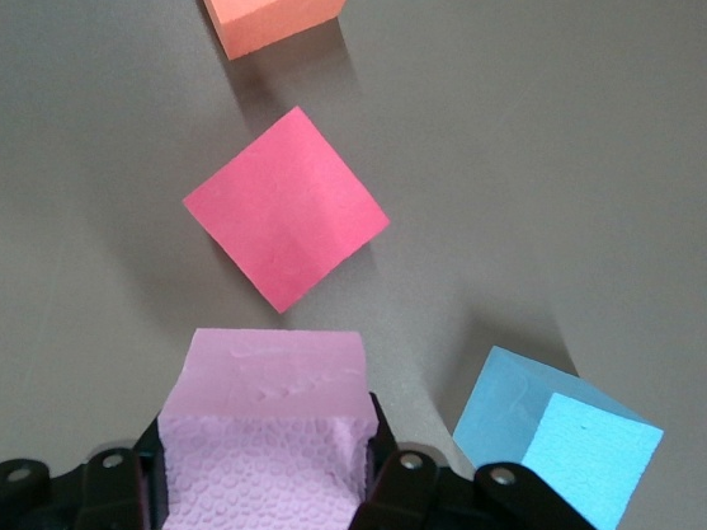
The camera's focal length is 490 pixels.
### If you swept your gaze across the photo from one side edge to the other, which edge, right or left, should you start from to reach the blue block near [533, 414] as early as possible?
right

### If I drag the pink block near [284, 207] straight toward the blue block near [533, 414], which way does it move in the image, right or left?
right

